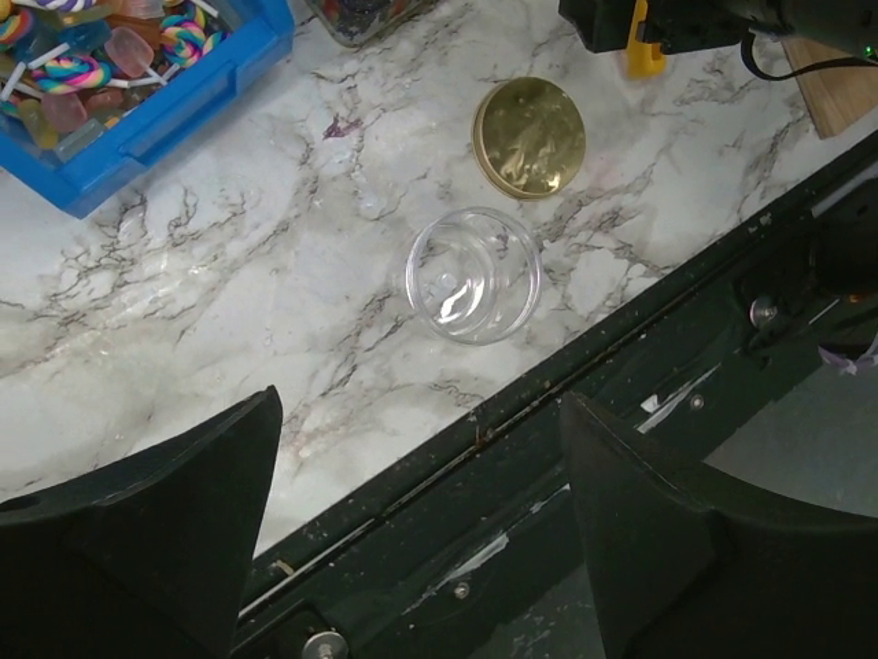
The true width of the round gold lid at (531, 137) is 0.082 m.
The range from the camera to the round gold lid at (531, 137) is 0.375 m.
